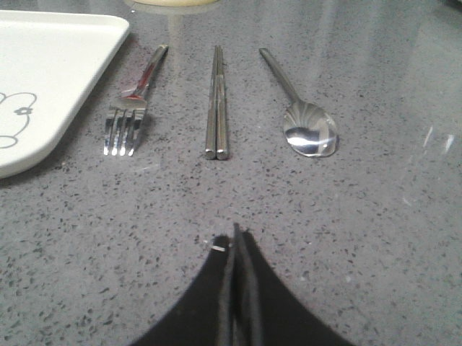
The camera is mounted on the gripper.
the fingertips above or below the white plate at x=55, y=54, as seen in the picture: below
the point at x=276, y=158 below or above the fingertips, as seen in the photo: above
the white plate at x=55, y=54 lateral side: left
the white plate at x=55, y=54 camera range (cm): 32.5
